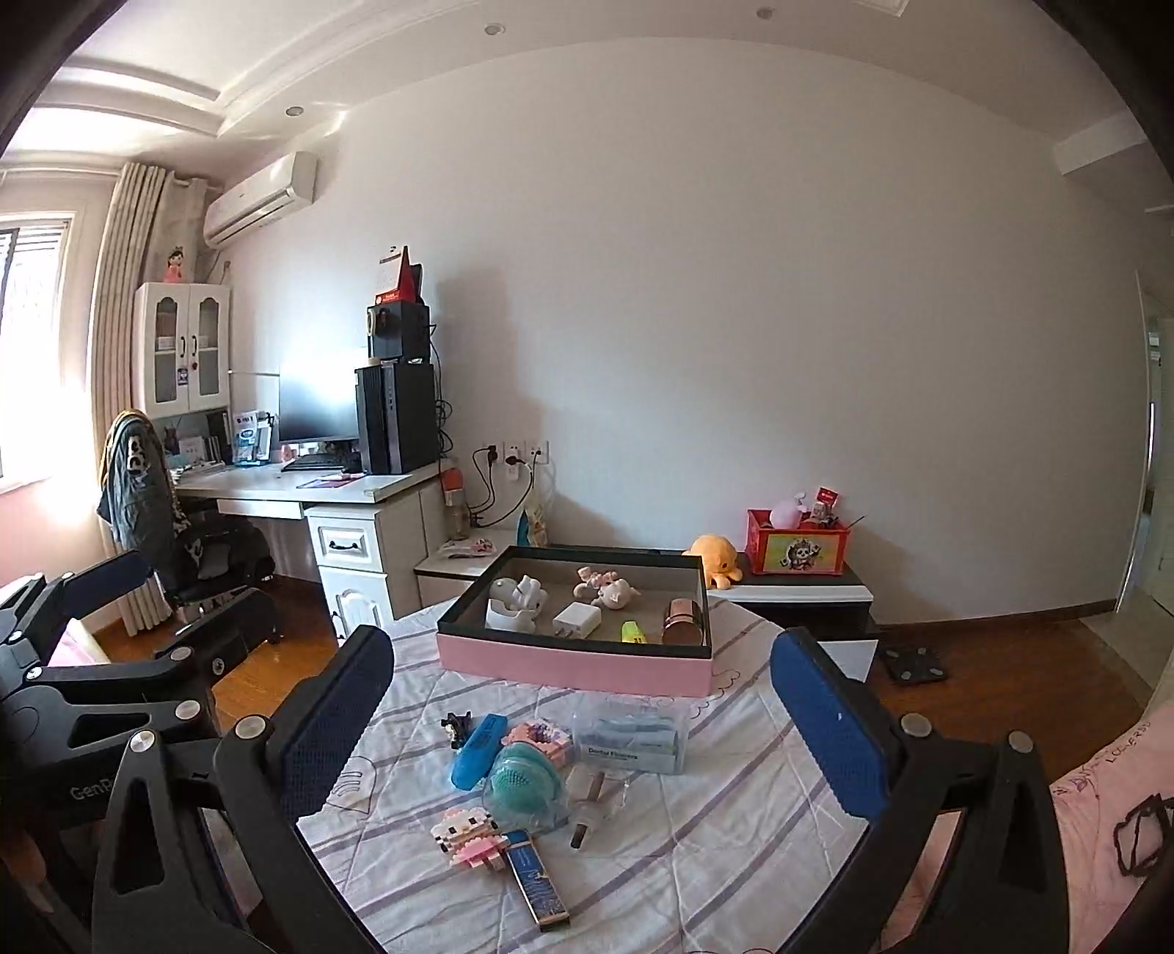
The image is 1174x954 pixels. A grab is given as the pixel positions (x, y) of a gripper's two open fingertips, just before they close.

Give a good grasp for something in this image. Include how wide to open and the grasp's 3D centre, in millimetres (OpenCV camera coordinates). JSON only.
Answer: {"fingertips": [[478, 785], [577, 782]], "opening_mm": 69, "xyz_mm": [-36, 197, 271]}

